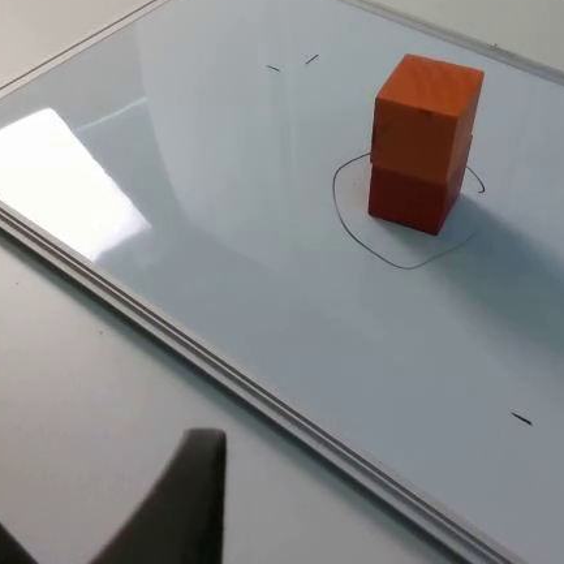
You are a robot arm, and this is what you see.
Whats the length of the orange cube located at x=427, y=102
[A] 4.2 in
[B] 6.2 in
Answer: A
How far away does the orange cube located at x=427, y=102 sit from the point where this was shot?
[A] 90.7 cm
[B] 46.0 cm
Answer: B
